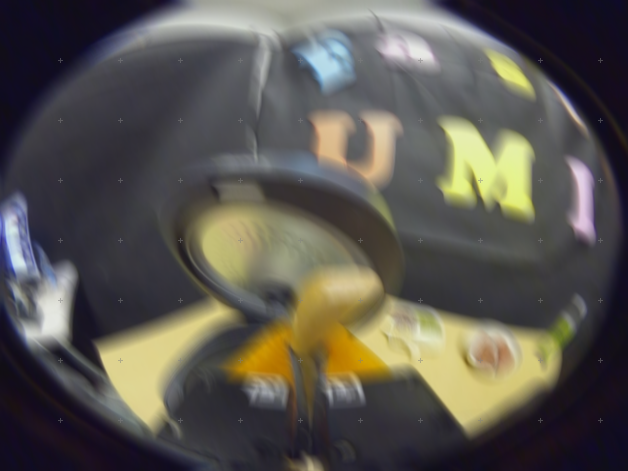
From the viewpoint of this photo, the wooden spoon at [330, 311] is nine centimetres away.
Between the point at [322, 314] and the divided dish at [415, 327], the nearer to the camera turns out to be the point at [322, 314].
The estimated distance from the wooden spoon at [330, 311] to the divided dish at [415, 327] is fifty-two centimetres.
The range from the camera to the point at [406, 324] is forty-eight centimetres.
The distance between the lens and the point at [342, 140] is sixty-eight centimetres.
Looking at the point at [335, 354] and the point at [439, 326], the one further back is the point at [439, 326].
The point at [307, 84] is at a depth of sixty-nine centimetres.
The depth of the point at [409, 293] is sixty-nine centimetres.
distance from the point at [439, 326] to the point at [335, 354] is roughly fifty-three centimetres
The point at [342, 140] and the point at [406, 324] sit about seventy centimetres from each other.
